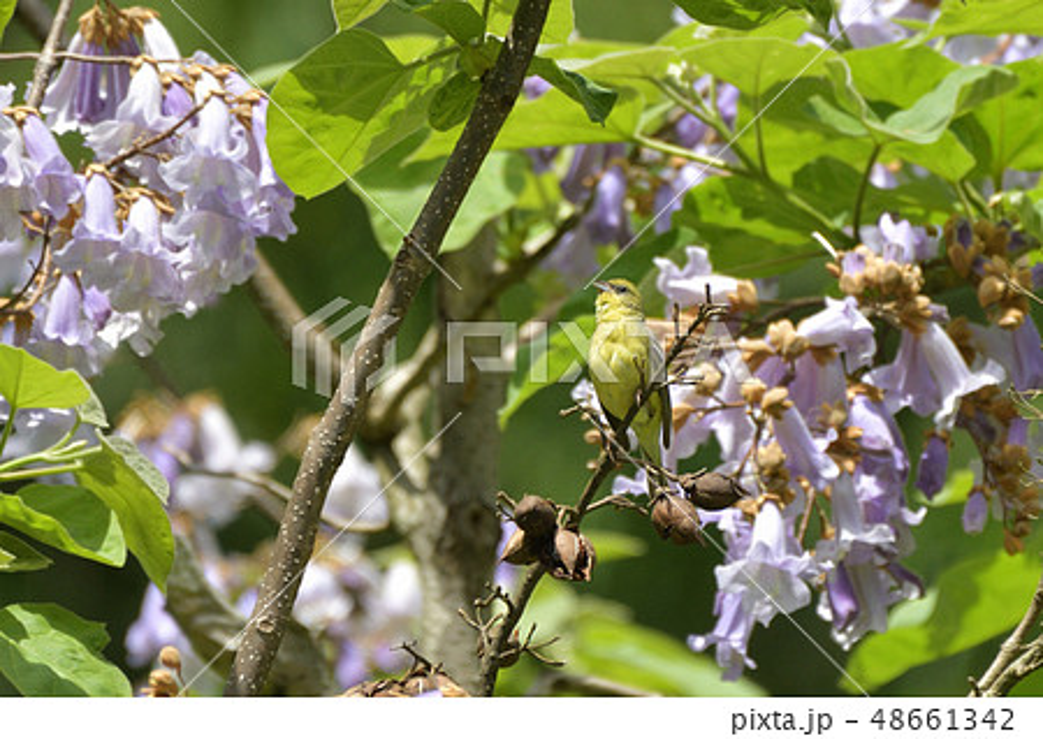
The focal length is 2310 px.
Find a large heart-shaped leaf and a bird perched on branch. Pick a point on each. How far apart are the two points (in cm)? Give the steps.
Large heart-shaped leaf: at (133, 501), depth: about 130.9 cm
Bird perched on branch: at (629, 367), depth: about 131.3 cm
Gap across the image: about 29.1 cm
Depth gap = 131.3 - 130.9 = 0.4 cm
Total distance = sqrt(gap across the image^2 + depth gap^2) = sqrt(29.1^2 + 0.4^2) = 29.1 cm
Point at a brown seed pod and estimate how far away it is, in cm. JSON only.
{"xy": [712, 489], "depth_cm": 114.5}
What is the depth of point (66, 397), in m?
1.273
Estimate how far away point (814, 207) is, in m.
1.654
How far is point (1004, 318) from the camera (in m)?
1.495
